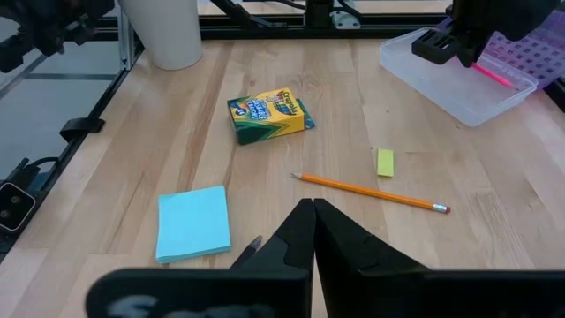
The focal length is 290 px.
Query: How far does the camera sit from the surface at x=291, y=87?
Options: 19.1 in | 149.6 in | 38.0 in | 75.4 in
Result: 19.1 in
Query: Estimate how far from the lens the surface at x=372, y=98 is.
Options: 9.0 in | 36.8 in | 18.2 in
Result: 18.2 in
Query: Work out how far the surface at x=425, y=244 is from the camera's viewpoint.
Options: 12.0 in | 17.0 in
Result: 12.0 in
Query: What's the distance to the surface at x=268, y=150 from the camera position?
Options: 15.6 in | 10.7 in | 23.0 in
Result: 15.6 in
